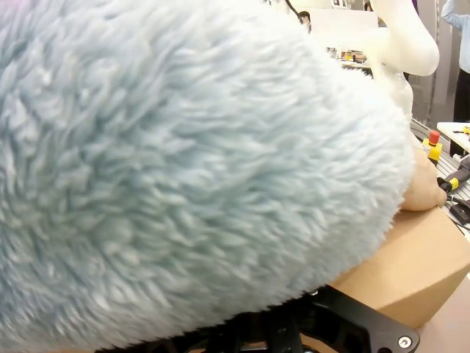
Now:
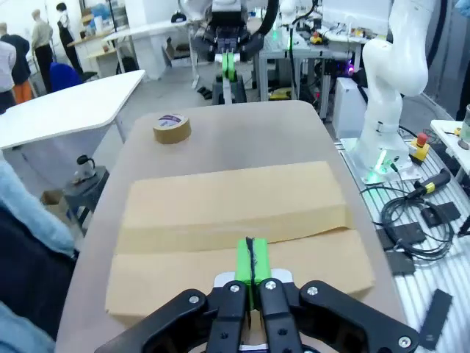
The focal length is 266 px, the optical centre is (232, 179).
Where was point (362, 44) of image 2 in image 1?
[353, 67]
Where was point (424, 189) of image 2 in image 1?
[449, 184]
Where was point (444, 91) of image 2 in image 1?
[435, 114]
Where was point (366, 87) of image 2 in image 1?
hidden
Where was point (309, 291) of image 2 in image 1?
on the gripper
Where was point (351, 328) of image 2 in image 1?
on the gripper
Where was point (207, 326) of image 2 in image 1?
on the gripper
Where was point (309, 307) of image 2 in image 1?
on the gripper
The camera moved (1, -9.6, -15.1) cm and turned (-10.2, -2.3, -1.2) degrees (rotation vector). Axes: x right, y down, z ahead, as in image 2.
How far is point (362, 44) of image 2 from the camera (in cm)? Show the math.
In image 1: (353, 67)
Lens distortion: too large to triangulate
Estimated depth ~ 185.3 cm
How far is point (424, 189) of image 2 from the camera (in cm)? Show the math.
In image 1: (449, 184)
Lens distortion: too large to triangulate
Estimated depth ~ 65.5 cm
